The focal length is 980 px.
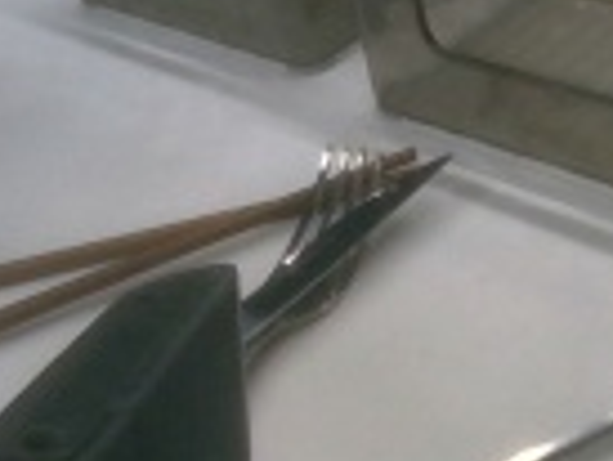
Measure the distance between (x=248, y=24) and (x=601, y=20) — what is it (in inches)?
6.02

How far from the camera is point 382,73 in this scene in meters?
0.323

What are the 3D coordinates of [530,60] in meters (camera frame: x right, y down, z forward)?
(0.066, -0.050, 0.279)

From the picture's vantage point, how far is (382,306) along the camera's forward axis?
26.1 centimetres

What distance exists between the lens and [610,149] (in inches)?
10.48

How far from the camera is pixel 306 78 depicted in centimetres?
36.5

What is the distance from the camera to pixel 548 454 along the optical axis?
210mm

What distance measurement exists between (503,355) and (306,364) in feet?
0.165

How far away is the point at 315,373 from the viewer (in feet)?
0.814

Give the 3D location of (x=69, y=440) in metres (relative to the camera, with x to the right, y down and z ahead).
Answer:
(-0.016, 0.015, 0.073)

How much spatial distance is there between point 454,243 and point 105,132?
0.148 meters

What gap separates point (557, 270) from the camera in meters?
0.256

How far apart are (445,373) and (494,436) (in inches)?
0.92

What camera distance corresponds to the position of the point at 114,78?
1.296 ft

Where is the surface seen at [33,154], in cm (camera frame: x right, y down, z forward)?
(-9.2, -2.6, 36.2)

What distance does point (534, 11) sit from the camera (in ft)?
0.896
